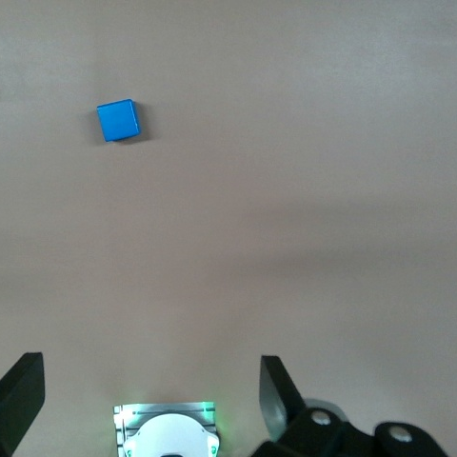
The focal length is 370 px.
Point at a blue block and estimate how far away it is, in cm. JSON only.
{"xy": [117, 116], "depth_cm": 51.3}
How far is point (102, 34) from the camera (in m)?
0.525
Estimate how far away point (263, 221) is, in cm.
61.0
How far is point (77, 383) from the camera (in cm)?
68.7
